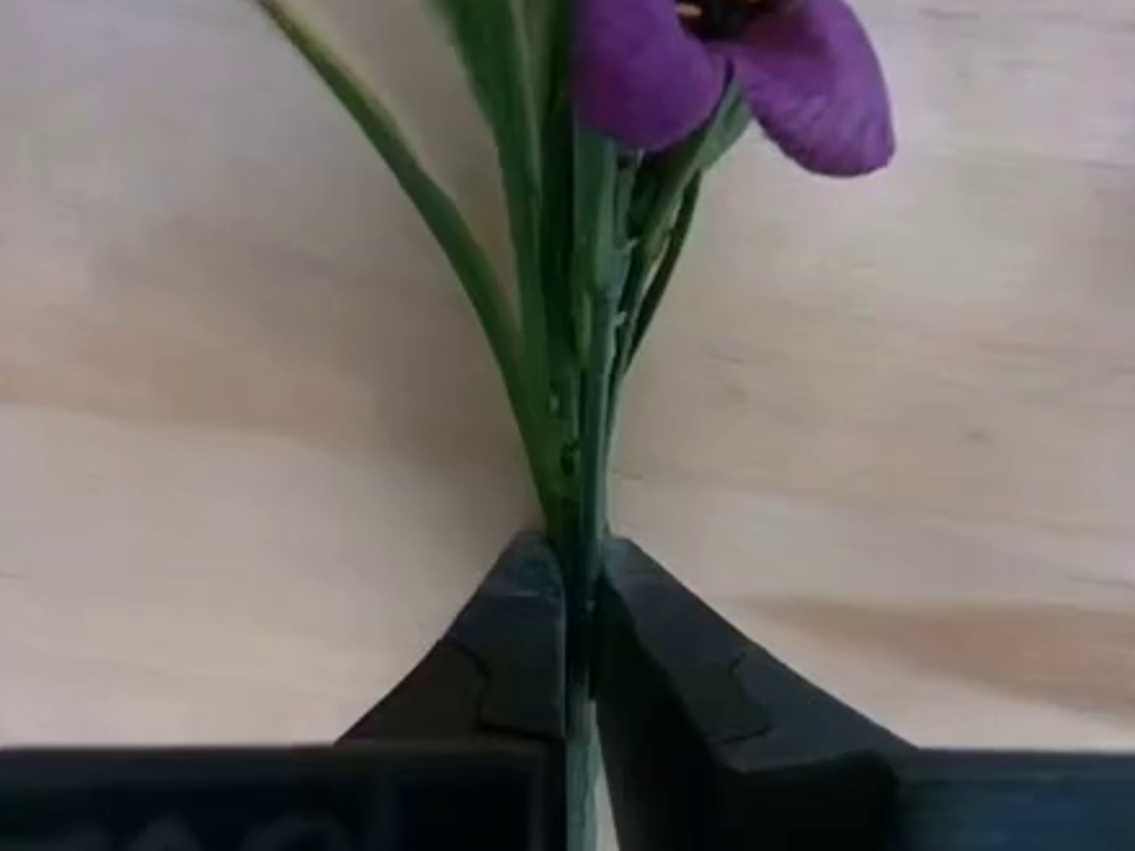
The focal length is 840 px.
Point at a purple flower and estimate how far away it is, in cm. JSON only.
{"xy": [690, 27], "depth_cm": 8.0}
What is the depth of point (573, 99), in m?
0.083
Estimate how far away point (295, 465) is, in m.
0.095
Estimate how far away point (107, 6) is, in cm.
7.8
